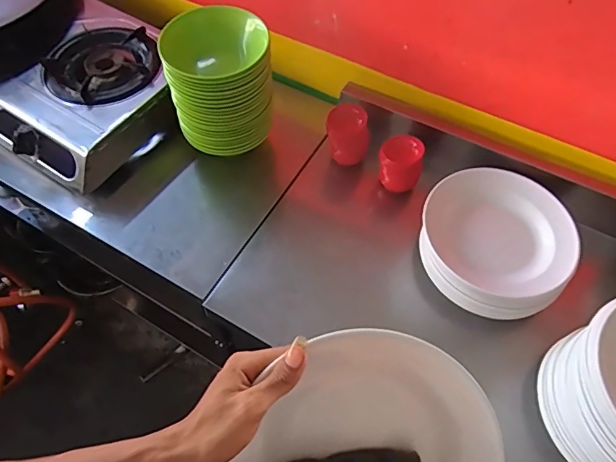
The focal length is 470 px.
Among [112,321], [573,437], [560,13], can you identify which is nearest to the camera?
[573,437]

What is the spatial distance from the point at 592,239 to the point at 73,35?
1135mm

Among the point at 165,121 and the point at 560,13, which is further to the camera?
the point at 165,121

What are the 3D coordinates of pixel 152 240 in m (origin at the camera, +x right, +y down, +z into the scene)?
(-0.284, 0.017, 0.851)

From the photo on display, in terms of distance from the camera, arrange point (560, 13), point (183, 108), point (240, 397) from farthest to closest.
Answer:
point (183, 108), point (560, 13), point (240, 397)

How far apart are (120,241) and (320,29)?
1.814 feet

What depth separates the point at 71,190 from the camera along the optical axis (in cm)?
86.7

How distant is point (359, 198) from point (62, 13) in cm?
74.0

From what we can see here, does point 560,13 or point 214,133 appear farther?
point 214,133

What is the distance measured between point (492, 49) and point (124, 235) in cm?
71.6

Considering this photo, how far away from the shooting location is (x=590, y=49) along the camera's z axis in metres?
0.723

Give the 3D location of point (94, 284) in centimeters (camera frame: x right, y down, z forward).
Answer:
(-65.2, 16.2, 141.7)

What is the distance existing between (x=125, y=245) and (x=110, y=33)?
0.491 m

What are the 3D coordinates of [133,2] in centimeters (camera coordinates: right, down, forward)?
(-41.7, -54.4, 110.0)

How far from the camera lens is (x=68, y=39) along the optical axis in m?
0.979

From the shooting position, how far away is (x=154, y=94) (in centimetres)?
89.4

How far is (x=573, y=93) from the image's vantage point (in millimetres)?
793

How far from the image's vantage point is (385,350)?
0.389 m

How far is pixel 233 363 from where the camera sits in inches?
15.00

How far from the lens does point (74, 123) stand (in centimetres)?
86.0

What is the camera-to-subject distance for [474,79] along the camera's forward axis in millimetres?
853

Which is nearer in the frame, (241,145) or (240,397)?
(240,397)

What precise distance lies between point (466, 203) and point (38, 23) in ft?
2.968
